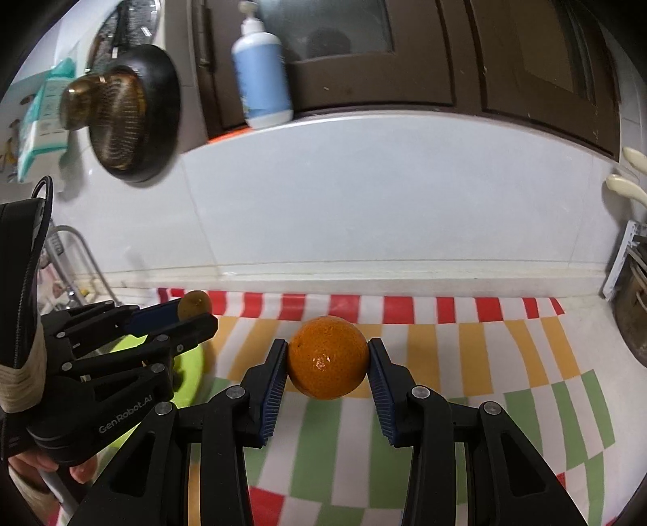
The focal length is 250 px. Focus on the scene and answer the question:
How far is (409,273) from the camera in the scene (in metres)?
0.327

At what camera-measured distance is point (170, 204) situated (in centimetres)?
32.4

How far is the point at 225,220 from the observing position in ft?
1.081

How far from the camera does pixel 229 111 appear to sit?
292 mm

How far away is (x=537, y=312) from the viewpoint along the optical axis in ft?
0.893

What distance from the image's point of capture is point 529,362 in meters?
0.221

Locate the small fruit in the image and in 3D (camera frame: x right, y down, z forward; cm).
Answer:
[195,304], at (-9.1, 1.8, 15.5)

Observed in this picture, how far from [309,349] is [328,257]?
24.5 cm

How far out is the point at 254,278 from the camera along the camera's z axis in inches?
14.62

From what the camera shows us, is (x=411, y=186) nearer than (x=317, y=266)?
Yes

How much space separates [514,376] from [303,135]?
37.1 centimetres

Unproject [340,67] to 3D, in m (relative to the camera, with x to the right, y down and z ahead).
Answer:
(0.017, -0.278, 0.241)

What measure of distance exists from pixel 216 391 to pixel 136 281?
360 mm

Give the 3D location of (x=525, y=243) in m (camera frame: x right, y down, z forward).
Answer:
(0.284, -0.050, 0.271)

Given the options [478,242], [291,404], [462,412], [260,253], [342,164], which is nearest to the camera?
[462,412]

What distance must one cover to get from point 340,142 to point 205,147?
177 mm

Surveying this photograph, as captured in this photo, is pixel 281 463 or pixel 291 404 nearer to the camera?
pixel 281 463

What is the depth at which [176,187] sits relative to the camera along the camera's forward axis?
304 mm
